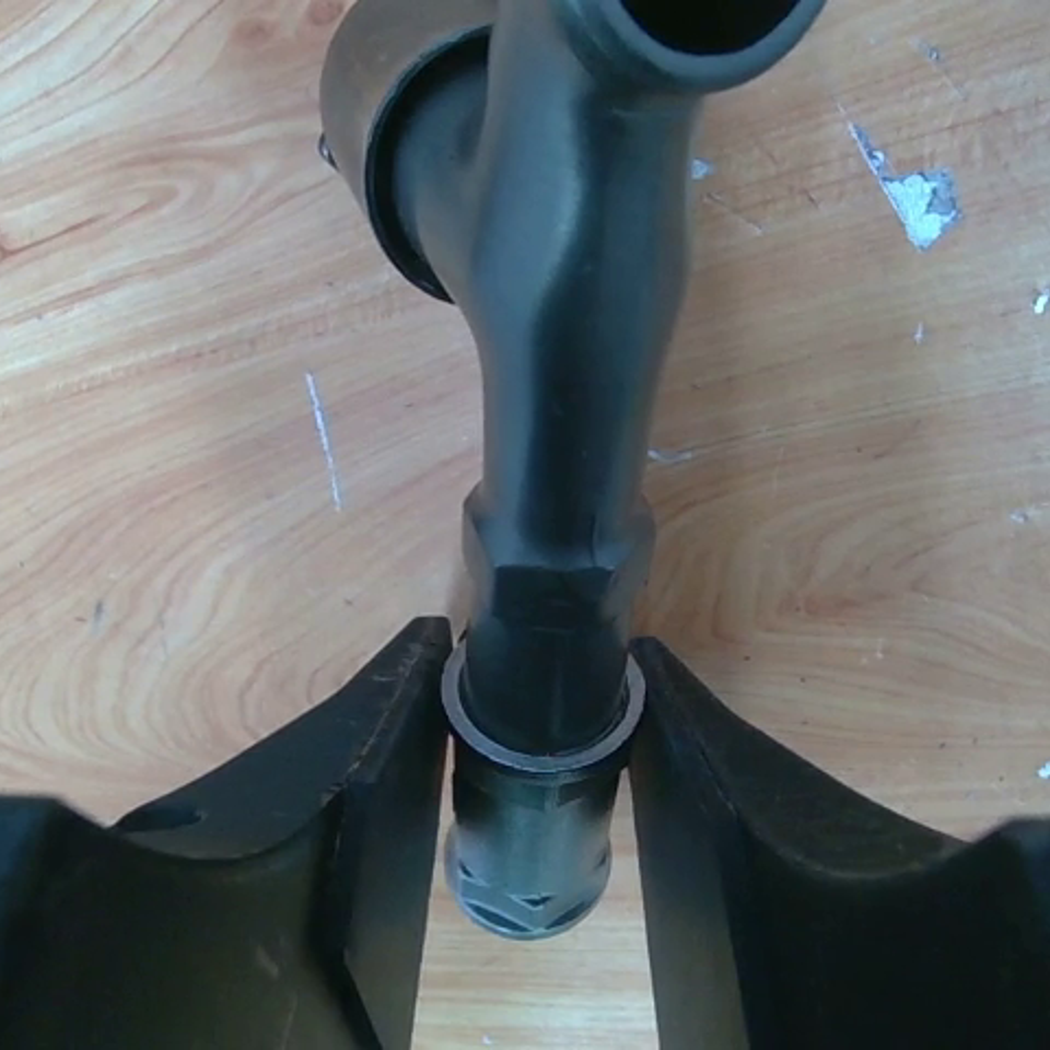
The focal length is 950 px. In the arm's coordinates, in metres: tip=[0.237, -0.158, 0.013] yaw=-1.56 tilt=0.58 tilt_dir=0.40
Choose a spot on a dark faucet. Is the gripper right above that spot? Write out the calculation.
Dark faucet: pixel (508, 108)
Where the gripper would land: (537, 651)
Offset right in the picture: about 0.012 m, ignoring height (the point only appears left of the landing spot because of the viewpoint)
Offset up in the picture: about 0.074 m
Picture right, in the arm's axes = (cos(yaw), sin(yaw)) = (cos(-1.56), sin(-1.56)) = (0.011, -1.000)
Picture up, in the arm's axes = (-sin(yaw), cos(yaw)) = (1.000, 0.011)
Move = offset right * picture right + offset up * picture up = 0.012 * (0.011, -1.000) + 0.074 * (1.000, 0.011) = (0.074, -0.011) m
Target = tip + move = (0.237, -0.158) + (0.074, -0.011) = (0.311, -0.169) m
Distance to move = sqrt(0.074^2 + (-0.011)^2) = 0.075 m
Lined up (within 0.02 m)? 0.075 >= 0.02, so no
